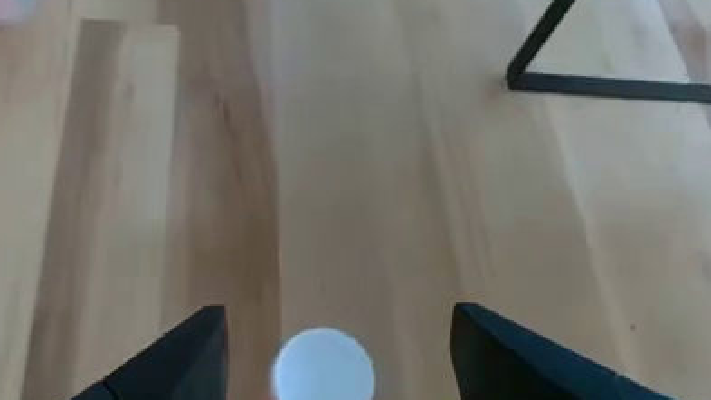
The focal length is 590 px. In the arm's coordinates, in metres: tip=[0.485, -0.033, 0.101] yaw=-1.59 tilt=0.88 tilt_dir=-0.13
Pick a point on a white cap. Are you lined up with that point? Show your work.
White cap: pixel (324, 371)
Where the gripper would land if it went straight down: (311, 386)
Gap right in the image ≈ 0.004 m
Gap up in the image ≈ 0.004 m
Image right, in the arm's axes = (cos(yaw), sin(yaw)) = (cos(-1.59), sin(-1.59)) = (-0.019, -1.000)
Image up, in the arm's axes = (-sin(yaw), cos(yaw)) = (1.000, -0.019)
Move = gap right × image right + gap up × image up = 0.004 × (-0.019, -1.000) + 0.004 × (1.000, -0.019) = (0.004, -0.004) m
Target = tip + move = (0.485, -0.033) + (0.004, -0.004) = (0.489, -0.037) m
Distance to move = √(0.004² + (-0.004)²) = 0.006 m
Lined up (within 0.02 m)? 0.006 < 0.02, so yes
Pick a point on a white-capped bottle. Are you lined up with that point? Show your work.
White-capped bottle: pixel (2, 0)
Where the gripper would land if it went straight down: (311, 386)
Gap right in the image ≈ -0.125 m
Gap up in the image ≈ 0.166 m
Image right, in the arm's axes = (cos(yaw), sin(yaw)) = (cos(-1.59), sin(-1.59)) = (-0.019, -1.000)
Image up, in the arm's axes = (-sin(yaw), cos(yaw)) = (1.000, -0.019)
Move = gap right × image right + gap up × image up = -0.125 × (-0.019, -1.000) + 0.166 × (1.000, -0.019) = (0.168, 0.122) m
Target = tip + move = (0.485, -0.033) + (0.168, 0.122) = (0.653, 0.089) m
Distance to move = √(0.168² + 0.122²) = 0.208 m
Lined up (within 0.02 m)? 0.208 ≥ 0.02, so no
